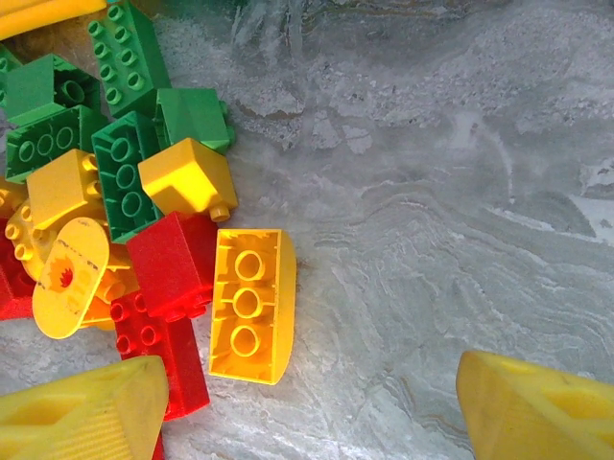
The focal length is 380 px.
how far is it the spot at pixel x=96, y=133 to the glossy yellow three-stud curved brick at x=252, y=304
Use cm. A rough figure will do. approximately 13cm
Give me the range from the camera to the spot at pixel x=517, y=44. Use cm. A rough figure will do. approximately 16cm
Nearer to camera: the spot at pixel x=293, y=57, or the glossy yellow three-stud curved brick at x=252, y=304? the glossy yellow three-stud curved brick at x=252, y=304
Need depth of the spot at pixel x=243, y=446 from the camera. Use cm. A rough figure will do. approximately 18cm
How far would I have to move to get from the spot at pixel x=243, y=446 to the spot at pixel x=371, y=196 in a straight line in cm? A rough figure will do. approximately 13cm
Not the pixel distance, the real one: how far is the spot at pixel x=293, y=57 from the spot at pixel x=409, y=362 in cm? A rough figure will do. approximately 16cm
